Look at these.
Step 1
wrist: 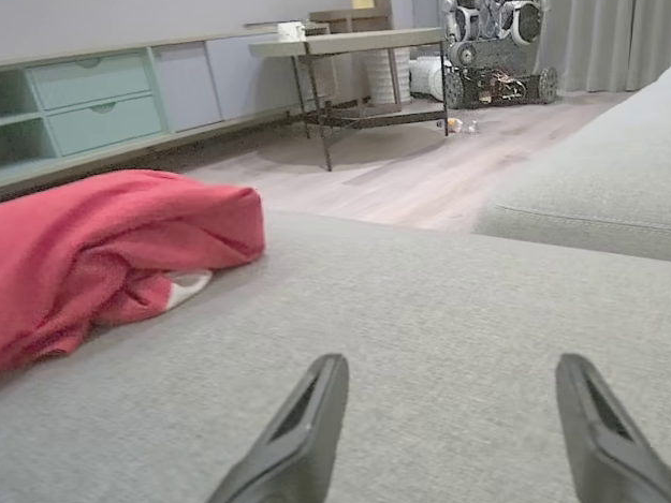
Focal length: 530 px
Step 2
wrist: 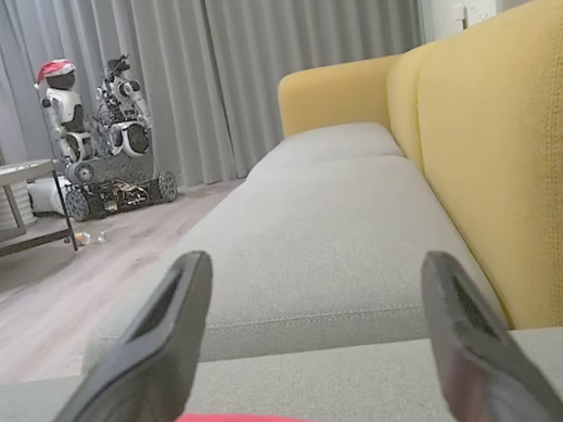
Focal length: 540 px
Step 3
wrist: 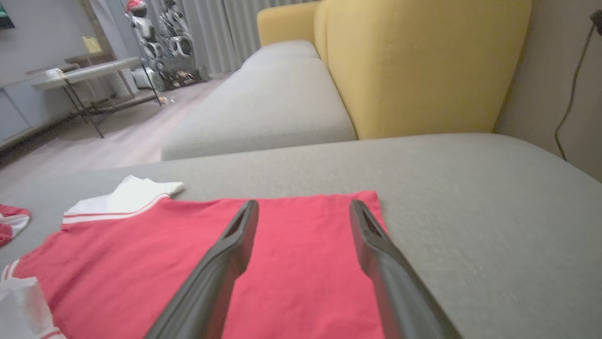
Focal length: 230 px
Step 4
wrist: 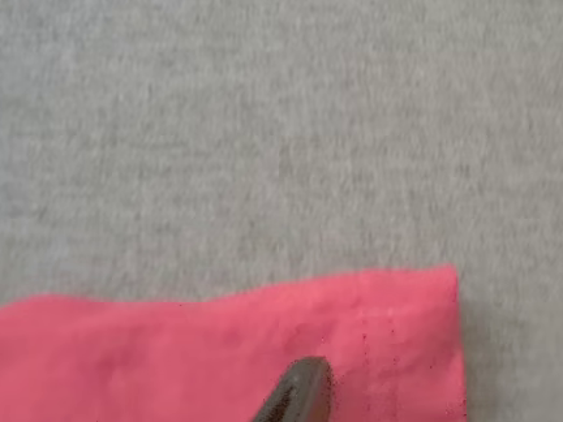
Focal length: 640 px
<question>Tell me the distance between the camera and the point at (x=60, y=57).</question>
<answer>0.16 m</answer>
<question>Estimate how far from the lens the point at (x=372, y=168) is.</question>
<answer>0.14 m</answer>
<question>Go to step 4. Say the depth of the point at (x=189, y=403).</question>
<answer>0.11 m</answer>
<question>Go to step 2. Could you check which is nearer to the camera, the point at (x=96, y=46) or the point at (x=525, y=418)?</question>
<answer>the point at (x=525, y=418)</answer>
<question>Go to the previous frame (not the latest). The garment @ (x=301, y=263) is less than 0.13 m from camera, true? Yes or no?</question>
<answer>no</answer>
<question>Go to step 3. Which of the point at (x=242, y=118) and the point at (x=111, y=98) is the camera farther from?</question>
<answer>the point at (x=111, y=98)</answer>
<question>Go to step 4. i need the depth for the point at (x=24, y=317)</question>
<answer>0.13 m</answer>
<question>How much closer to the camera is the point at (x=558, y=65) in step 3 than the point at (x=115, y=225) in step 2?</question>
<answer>2.70 m</answer>
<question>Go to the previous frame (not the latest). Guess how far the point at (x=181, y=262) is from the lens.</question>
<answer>0.24 m</answer>
